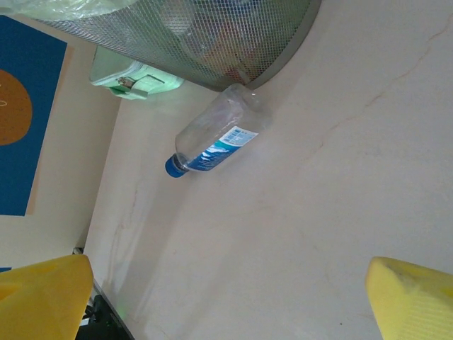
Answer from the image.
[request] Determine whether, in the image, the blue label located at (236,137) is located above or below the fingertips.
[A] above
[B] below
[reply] A
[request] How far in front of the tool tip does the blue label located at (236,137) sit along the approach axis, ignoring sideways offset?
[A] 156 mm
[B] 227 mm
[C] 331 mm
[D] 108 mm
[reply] B
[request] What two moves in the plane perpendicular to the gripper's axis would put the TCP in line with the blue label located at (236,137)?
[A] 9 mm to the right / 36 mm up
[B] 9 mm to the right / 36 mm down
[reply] B
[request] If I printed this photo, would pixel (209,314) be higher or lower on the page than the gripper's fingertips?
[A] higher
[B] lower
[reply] B
